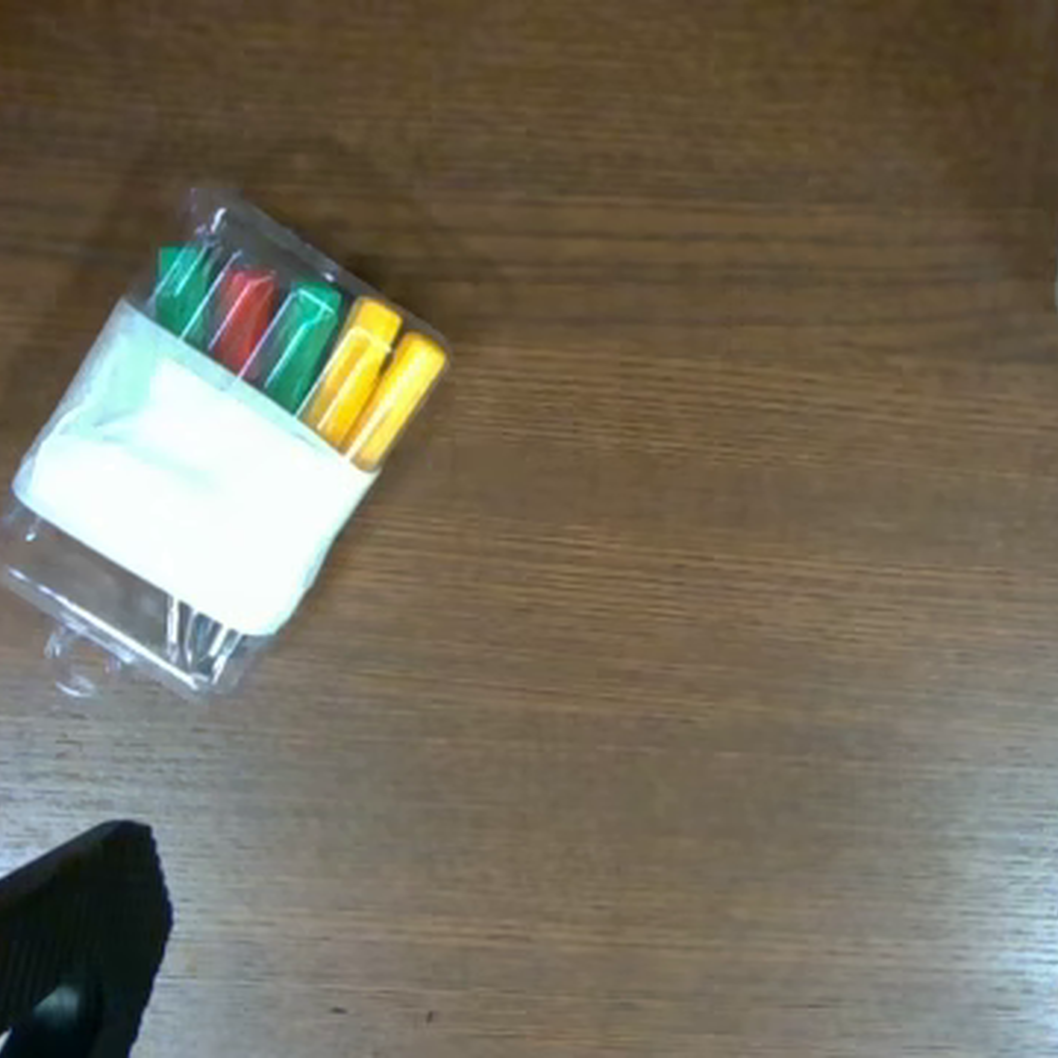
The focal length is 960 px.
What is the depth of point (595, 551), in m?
0.25
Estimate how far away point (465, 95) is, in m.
0.24
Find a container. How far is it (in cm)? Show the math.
Position in the image: (257, 377)
Endpoints: (69, 394), (328, 552)
Span in pixels = √((328 − 69)² + (552 − 394)²) = 303 px
Real span ≈ 6.8 cm
Distance = focal length × real span / span in pixels = 960 × 6.8 / 303 = 21.5 cm
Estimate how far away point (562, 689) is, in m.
0.26
